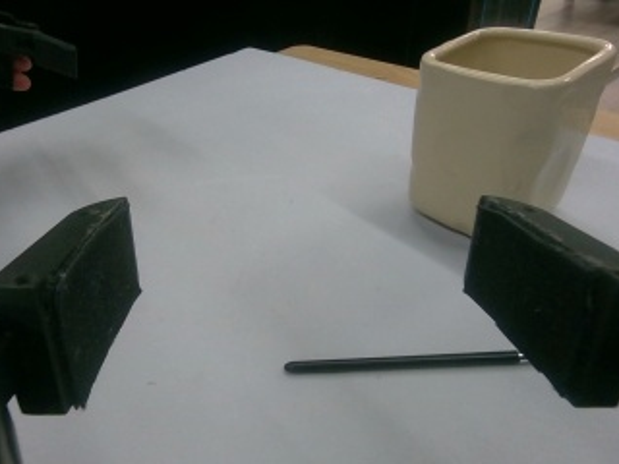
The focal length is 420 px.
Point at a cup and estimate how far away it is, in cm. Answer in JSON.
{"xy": [507, 126], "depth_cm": 21.4}
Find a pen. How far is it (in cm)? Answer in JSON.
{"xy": [405, 366], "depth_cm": 20.8}
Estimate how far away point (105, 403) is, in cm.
21.6
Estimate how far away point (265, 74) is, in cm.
57.4
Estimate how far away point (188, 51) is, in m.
0.931
